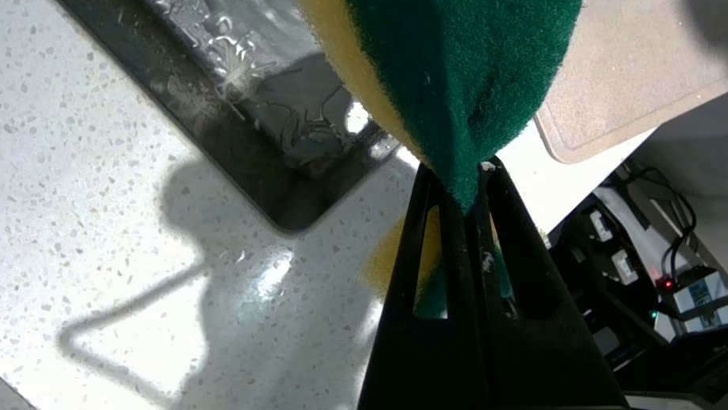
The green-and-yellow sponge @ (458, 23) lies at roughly 7.2 centimetres from the camera.
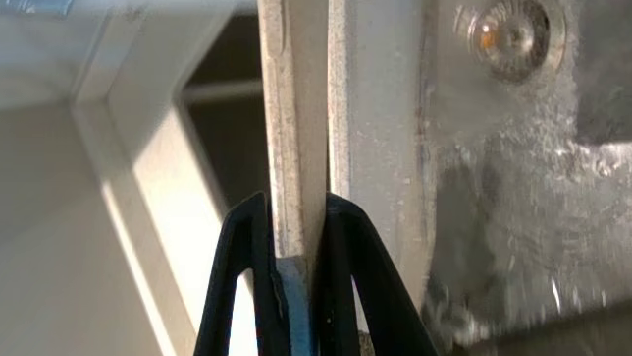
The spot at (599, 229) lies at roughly 58.0 centimetres from the camera.
